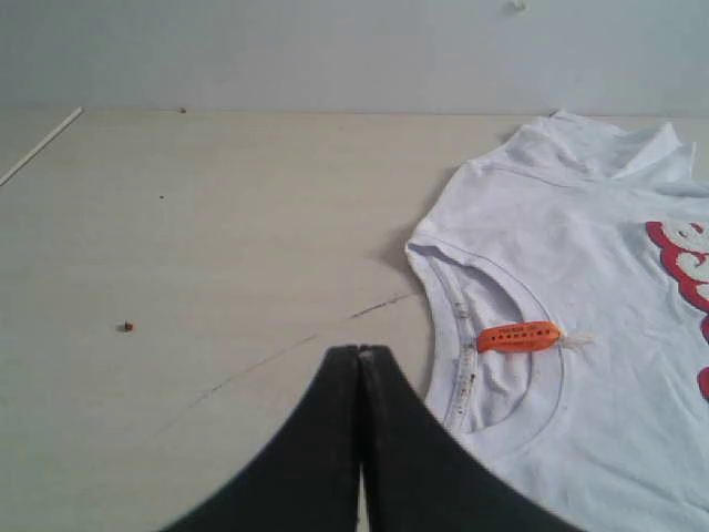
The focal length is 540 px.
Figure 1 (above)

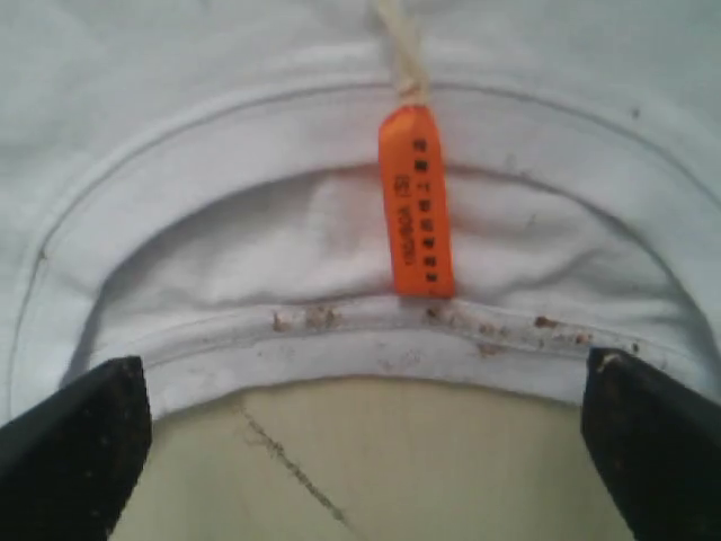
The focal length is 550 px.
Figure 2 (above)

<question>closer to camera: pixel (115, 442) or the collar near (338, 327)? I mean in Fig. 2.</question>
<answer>pixel (115, 442)</answer>
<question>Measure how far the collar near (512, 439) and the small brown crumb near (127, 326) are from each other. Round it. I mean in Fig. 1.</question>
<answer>25cm</answer>
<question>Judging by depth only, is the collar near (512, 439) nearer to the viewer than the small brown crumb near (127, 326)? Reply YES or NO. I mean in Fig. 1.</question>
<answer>YES</answer>
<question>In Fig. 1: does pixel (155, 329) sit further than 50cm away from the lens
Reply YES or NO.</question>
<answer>NO</answer>
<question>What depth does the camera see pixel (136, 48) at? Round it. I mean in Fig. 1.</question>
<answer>62cm</answer>
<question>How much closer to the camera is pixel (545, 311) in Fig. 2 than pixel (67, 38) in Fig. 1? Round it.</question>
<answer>48cm</answer>
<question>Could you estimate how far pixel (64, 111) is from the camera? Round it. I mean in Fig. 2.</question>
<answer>13cm</answer>
